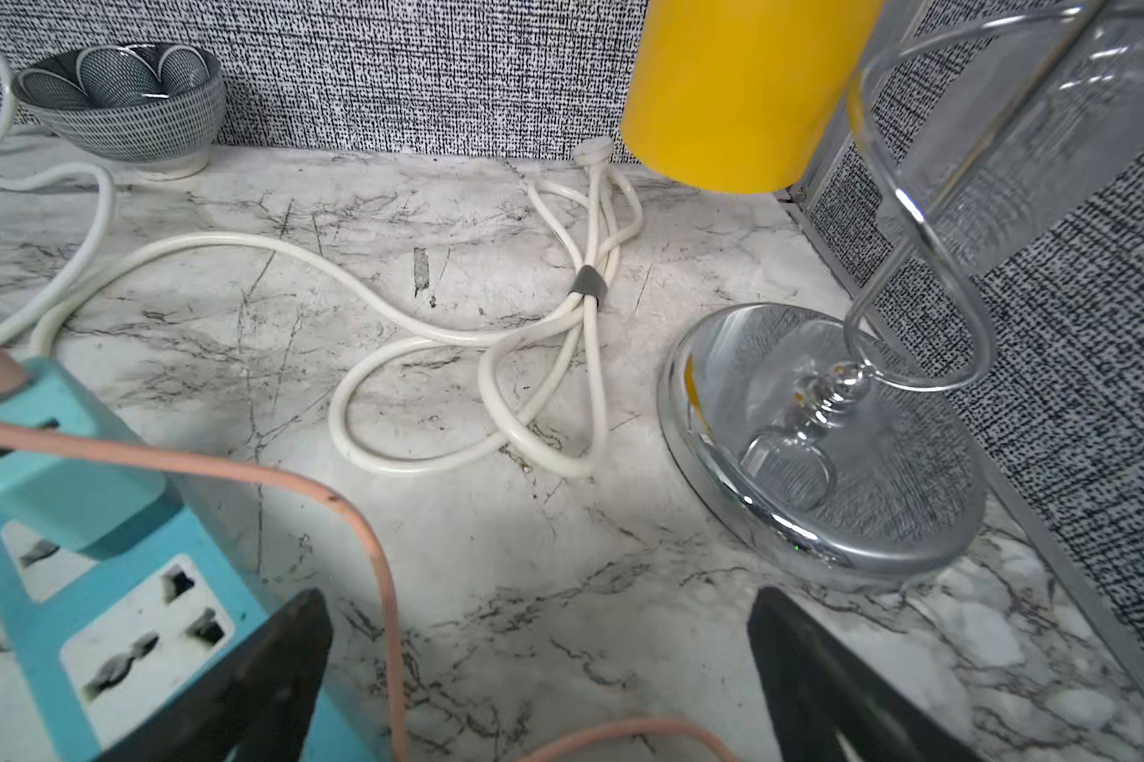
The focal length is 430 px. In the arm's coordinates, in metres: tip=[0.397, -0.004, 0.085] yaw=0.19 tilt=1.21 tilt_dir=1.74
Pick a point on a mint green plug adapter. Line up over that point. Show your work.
Mint green plug adapter: pixel (93, 506)
Going straight down, the gripper lands at: (528, 684)
Gap right in the image: about -0.124 m
Gap up in the image: about 0.027 m
Image right, in the arm's axes = (cos(yaw), sin(yaw)) = (cos(0.19), sin(0.19)) = (0.982, 0.189)
Image up, in the arm's axes = (-sin(yaw), cos(yaw)) = (-0.189, 0.982)
Move = gap right * image right + gap up * image up = -0.124 * (0.982, 0.189) + 0.027 * (-0.189, 0.982) = (-0.127, 0.003) m
New position = tip + move = (0.397, -0.004) + (-0.127, 0.003) = (0.270, -0.001) m
Length of the move = sqrt((-0.127)^2 + 0.003^2) = 0.127 m
Lined up already (within 0.02 m)? 0.127 >= 0.02, so no
